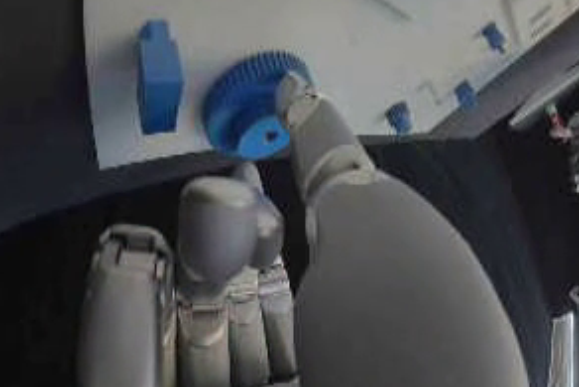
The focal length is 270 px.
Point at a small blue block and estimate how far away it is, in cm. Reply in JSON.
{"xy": [157, 76], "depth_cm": 6.5}
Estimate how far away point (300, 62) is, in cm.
12.3
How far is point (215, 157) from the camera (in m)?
0.177
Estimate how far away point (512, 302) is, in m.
1.394
